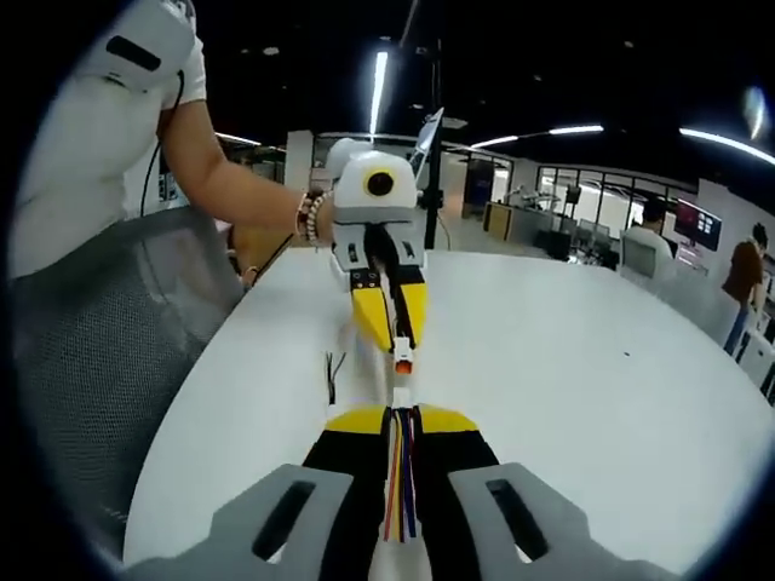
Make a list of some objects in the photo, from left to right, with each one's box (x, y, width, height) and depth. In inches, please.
- beaded bracelet: [297, 189, 34, 56], 10.8 in
- black wire: [326, 352, 20, 53], 9.4 in
- black metal pole: [424, 39, 19, 210], 30.3 in
- reception desk: [483, 202, 68, 44], 180.4 in
- gray mesh chair: [574, 219, 21, 29], 171.5 in
- gray mesh chair: [593, 224, 19, 28], 156.8 in

